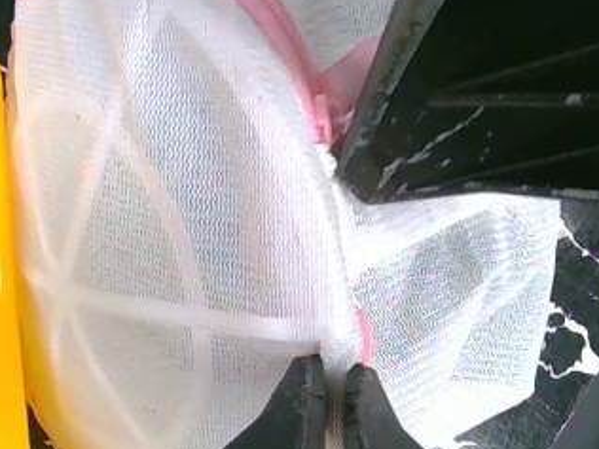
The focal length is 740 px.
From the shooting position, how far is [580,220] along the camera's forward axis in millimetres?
286

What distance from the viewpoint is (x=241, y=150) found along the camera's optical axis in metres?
0.138

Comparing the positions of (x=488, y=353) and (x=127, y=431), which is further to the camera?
(x=488, y=353)

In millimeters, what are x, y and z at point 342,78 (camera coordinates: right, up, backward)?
(8, 28, -145)

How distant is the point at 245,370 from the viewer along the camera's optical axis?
0.146 meters

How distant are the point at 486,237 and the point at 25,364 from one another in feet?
0.399

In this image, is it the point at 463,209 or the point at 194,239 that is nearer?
the point at 194,239

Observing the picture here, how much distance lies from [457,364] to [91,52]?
0.113m

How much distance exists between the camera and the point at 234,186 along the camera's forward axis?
0.139 m

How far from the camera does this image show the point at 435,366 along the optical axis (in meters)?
0.179

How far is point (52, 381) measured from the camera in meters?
0.183

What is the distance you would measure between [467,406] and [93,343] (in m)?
0.100

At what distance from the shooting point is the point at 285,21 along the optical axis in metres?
0.143

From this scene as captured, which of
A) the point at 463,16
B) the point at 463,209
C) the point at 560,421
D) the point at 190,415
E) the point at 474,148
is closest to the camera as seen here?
the point at 463,16

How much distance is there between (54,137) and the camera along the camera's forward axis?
0.541 ft

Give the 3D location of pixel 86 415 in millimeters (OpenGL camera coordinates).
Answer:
(-51, -46, -178)

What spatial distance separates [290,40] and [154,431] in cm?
8.8

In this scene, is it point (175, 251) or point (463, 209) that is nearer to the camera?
point (175, 251)

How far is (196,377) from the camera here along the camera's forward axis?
153 mm

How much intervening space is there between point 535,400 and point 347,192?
0.165 m

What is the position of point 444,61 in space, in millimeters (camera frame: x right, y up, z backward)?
(22, 25, -113)

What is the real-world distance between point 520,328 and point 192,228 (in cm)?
10.3

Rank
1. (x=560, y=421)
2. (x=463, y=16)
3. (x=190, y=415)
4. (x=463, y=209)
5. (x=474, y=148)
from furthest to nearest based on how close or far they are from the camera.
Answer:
1. (x=560, y=421)
2. (x=463, y=209)
3. (x=190, y=415)
4. (x=474, y=148)
5. (x=463, y=16)
